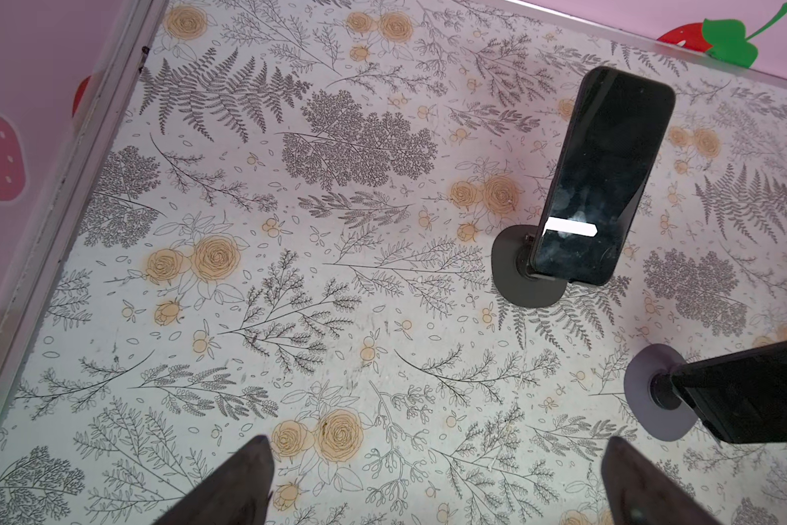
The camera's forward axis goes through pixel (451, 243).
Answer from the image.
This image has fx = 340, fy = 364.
Assuming the axes x forward, y right, z down, what is the location of the dark phone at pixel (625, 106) in mm relative to the camera? Answer: (236, 129, -100)
